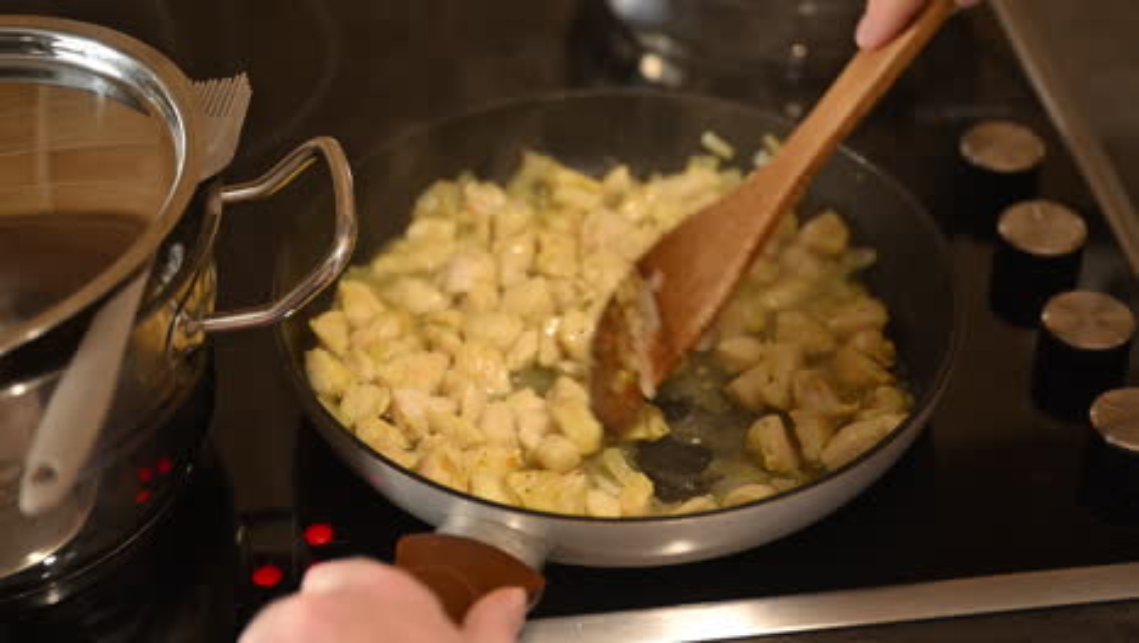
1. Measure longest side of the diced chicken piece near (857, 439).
3.5 centimeters
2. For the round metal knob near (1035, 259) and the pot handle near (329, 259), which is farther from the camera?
The round metal knob
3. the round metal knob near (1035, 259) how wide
3.6 centimeters
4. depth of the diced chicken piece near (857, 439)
87.4 centimeters
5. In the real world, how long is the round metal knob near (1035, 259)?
5.4 centimeters
